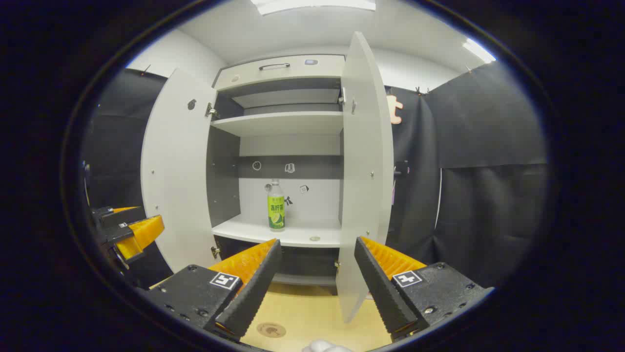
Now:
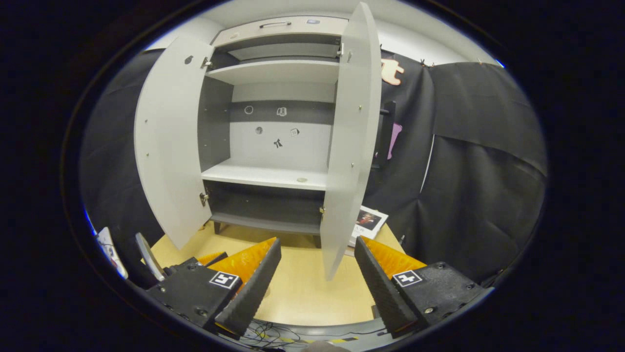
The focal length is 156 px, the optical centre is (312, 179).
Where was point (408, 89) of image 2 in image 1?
[409, 126]
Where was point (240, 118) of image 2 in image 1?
[248, 174]
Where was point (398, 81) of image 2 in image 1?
[399, 119]
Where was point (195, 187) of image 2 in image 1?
[206, 239]
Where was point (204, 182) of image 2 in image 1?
[215, 237]
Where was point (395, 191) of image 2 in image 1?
[409, 233]
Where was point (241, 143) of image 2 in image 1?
[251, 200]
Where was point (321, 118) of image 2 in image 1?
[329, 173]
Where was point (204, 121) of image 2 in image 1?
[212, 175]
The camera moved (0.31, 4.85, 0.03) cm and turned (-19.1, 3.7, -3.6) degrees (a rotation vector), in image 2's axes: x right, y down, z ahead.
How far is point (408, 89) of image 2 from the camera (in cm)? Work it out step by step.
In image 1: (409, 126)
Lens distortion: too large to triangulate
Estimated depth ≈ 74.0 cm
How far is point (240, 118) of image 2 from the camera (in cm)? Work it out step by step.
In image 1: (248, 174)
Lens distortion: too large to triangulate
Estimated depth ≈ 62.4 cm
